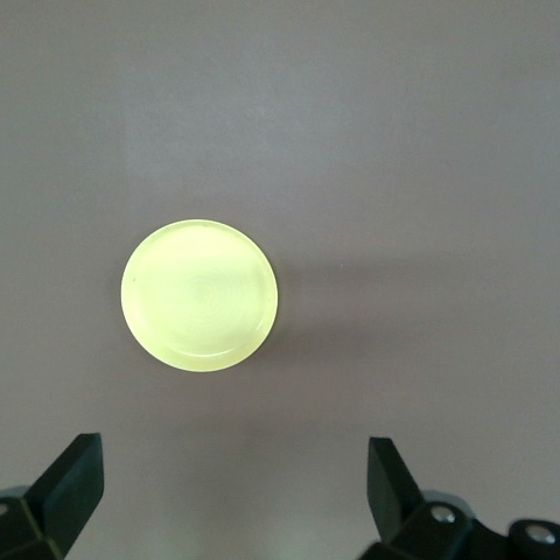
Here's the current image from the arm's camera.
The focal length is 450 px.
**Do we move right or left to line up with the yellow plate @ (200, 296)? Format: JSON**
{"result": "left"}

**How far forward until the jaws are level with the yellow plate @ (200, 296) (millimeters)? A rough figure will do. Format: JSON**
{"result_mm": 387}

